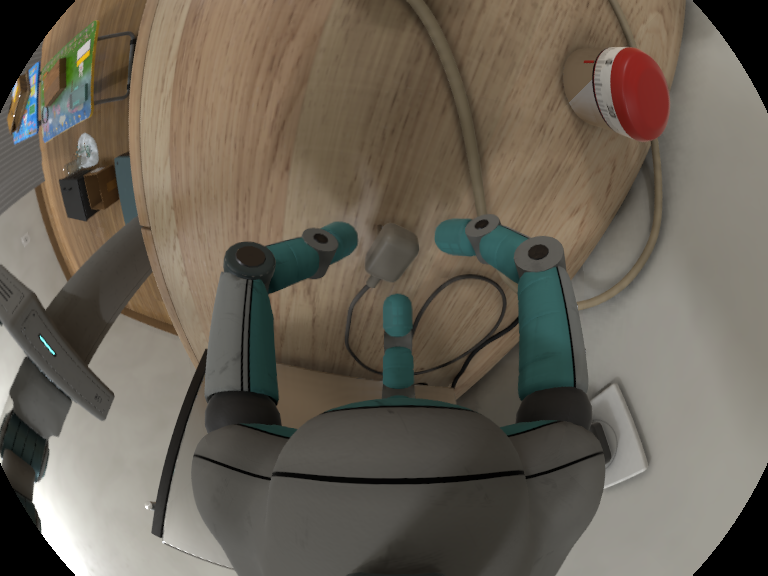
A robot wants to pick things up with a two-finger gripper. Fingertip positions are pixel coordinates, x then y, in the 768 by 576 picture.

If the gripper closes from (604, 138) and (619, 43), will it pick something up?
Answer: Yes

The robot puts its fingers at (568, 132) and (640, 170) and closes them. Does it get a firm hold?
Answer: No

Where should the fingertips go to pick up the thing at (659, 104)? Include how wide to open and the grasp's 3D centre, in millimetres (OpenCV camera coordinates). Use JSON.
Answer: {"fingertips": [[608, 32], [618, 147]], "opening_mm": 82, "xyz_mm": [149, -126, 76]}

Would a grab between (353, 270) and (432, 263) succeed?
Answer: No

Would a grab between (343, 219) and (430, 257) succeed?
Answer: Yes

